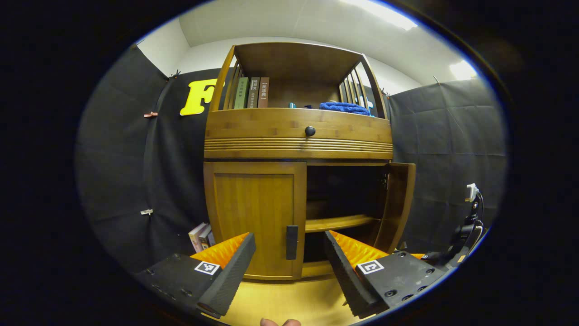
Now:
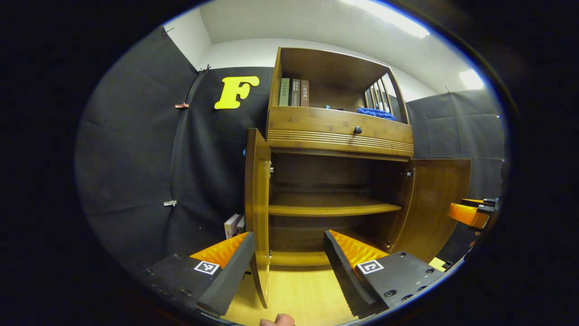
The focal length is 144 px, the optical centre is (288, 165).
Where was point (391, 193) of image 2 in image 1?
[366, 203]
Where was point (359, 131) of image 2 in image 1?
[312, 132]
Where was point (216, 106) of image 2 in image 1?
[181, 112]
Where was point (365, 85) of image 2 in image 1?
[339, 78]
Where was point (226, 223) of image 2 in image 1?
[190, 233]
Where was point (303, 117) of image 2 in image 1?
[243, 121]
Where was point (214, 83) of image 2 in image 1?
[181, 89]
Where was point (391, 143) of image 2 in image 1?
[361, 144]
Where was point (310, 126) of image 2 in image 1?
[250, 131]
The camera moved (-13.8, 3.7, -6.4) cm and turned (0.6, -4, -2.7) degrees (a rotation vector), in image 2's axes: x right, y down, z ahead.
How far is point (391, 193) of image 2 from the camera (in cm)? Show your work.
Same point in image 1: (366, 203)
Lens distortion: too large to triangulate
Depth by eye ≈ 54.1 cm
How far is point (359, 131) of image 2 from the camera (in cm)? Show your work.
Same point in image 1: (312, 132)
Lens distortion: too large to triangulate
Depth by eye ≈ 41.0 cm
